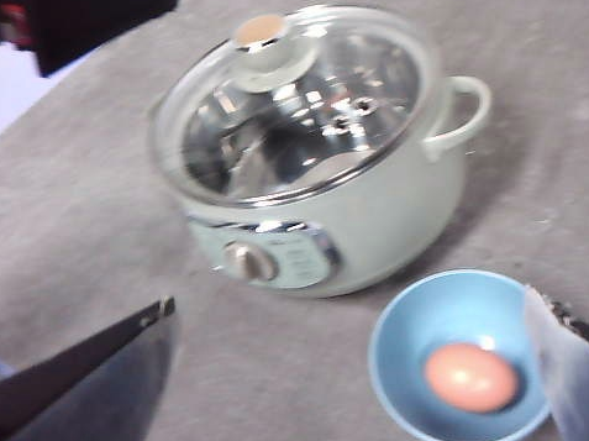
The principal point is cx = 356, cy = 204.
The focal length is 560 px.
What is the vector from the point where the gripper's fingertips close together to the steamer? Camera axes: x right, y up, z forward. Unit: cm.

0.3, 1.5, 25.3

Estimate the egg's position minus the fingertip point, component-wise along the camera axes x right, y up, z forward, in cm.

7.4, -8.2, 22.0

